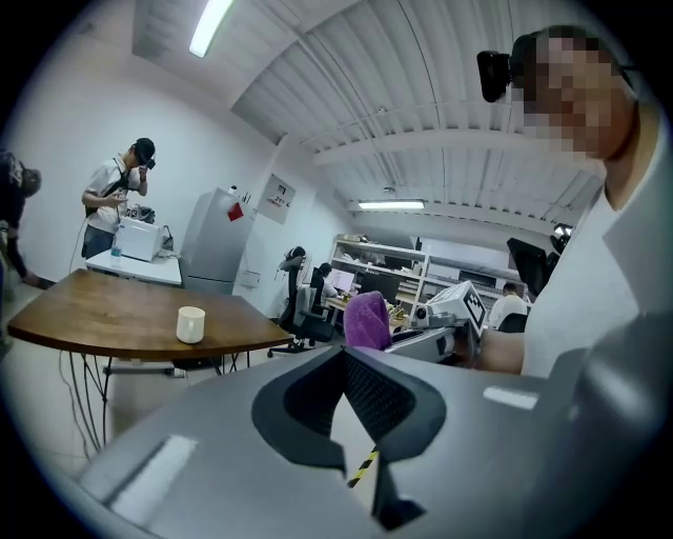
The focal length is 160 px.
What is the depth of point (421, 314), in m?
0.223
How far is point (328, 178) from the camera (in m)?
3.197
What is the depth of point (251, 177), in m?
2.017
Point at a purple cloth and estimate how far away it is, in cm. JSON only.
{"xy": [365, 315], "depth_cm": 15.7}
